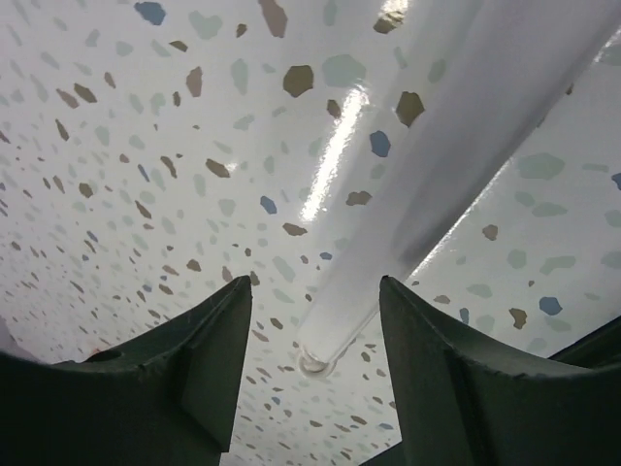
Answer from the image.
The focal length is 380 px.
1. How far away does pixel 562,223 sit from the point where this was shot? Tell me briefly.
20cm from the camera.
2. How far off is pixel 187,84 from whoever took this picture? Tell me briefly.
About 24cm.
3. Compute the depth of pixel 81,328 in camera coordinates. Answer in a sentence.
Its depth is about 62cm.
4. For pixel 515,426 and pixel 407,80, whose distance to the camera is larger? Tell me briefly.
Probably pixel 407,80.
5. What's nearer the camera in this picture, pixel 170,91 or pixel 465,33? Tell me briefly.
Pixel 465,33.
